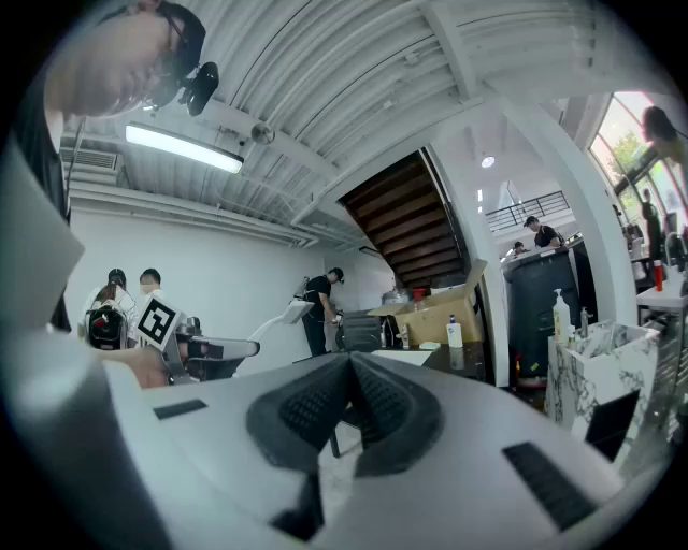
depth of the squeegee at pixel column 286, row 317
(in meters) 0.28 meters
I'm wondering how far the squeegee at pixel column 286, row 317 is from point column 356, row 215. (in meters) 2.37 meters
Work out how far point column 338, row 156 is from the camera's viewpoint. (in meters) 1.68 meters
Please give distance of point column 270, row 216 from point column 314, row 234. (in meters) 0.88 meters
What's the straight distance from point column 358, row 183 over to point column 338, row 156? (in meters) 0.41 meters
What depth would a depth sensor at the camera report for point column 314, row 234? (in meters) 3.06 meters
Is point column 358, row 183 less than 0.77 meters from the camera? No
